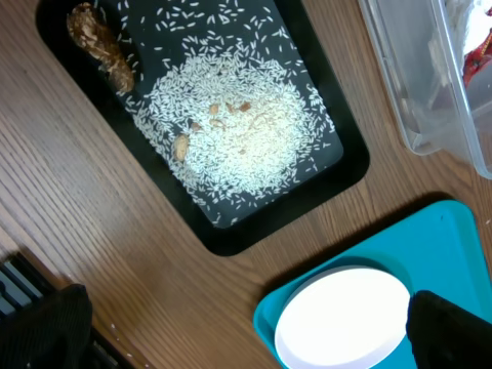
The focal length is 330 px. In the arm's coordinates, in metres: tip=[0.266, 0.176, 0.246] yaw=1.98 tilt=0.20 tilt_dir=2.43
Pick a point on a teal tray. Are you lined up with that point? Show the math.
Teal tray: at (426, 249)
Where the gripper would land: (206, 128)
Offset right in the picture ≈ 0.279 m
Offset up in the picture ≈ -0.165 m
Picture right, in the arm's axes = (cos(yaw), sin(yaw)) = (cos(1.98), sin(1.98)) = (-0.398, 0.917)
Picture up, in the arm's axes = (-sin(yaw), cos(yaw)) = (-0.917, -0.398)
Move = offset right × picture right + offset up × picture up = 0.279 × (-0.398, 0.917) + (-0.165) × (-0.917, -0.398) = (0.040, 0.322) m
Goal = tip + move = (0.266, 0.176) + (0.040, 0.322) = (0.306, 0.498) m
Distance to move = √(0.040² + 0.322²) = 0.324 m
Lined up (within 0.02 m)? 0.324 ≥ 0.02, so no
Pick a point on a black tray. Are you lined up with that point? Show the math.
Black tray: at (226, 241)
Where the gripper would land: (206, 128)
Offset right in the picture ≈ 0.017 m
Offset up in the picture ≈ -0.123 m
Picture right, in the arm's axes = (cos(yaw), sin(yaw)) = (cos(1.98), sin(1.98)) = (-0.398, 0.917)
Picture up, in the arm's axes = (-sin(yaw), cos(yaw)) = (-0.917, -0.398)
Move = offset right × picture right + offset up × picture up = 0.017 × (-0.398, 0.917) + (-0.123) × (-0.917, -0.398) = (0.106, 0.065) m
Goal = tip + move = (0.266, 0.176) + (0.106, 0.065) = (0.372, 0.241) m
Distance to move = √(0.106² + 0.065²) = 0.124 m
Lined up (within 0.02 m)? 0.124 ≥ 0.02, so no
